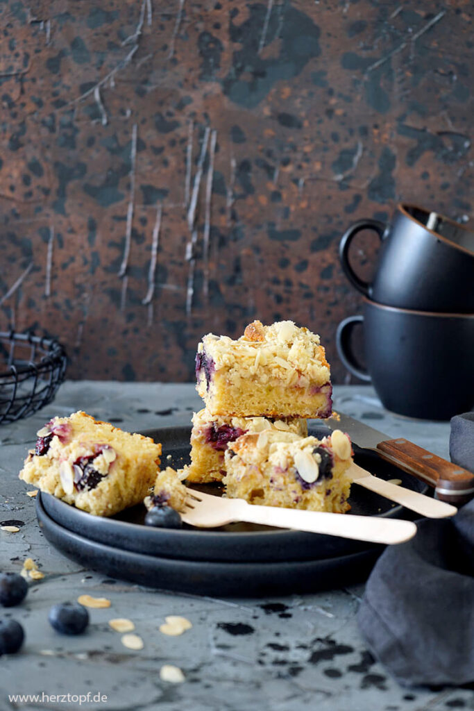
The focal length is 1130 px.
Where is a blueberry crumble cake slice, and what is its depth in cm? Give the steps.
Pixel: (91, 464)
Edges: (29, 453), (155, 474)
Span in pixels = √((155 - 29)² + (474 - 453)²) = 128 px
Actual span ≈ 6.8 cm
Distance = focal length · actual span / span in pixels = 1130 · 6.8 / 128 = 60.0 cm
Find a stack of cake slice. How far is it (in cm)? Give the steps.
Pixel: (268, 420)
Edges: (241, 336), (298, 507)
Span in pixels = √((298 - 241)² + (507 - 336)²) = 180 px
Actual span ≈ 10.6 cm
Distance = focal length · actual span / span in pixels = 1130 · 10.6 / 180 = 66.5 cm
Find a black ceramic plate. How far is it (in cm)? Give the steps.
Pixel: (234, 533)
Edges: (60, 525), (410, 513)
Span in pixels = √((410 - 60)² + (525 - 513)²) = 350 px
Actual span ≈ 17.4 cm
Distance = focal length · actual span / span in pixels = 1130 · 17.4 / 350 = 56.2 cm
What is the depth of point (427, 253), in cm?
86.4
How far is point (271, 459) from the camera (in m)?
0.600
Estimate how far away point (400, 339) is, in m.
0.882
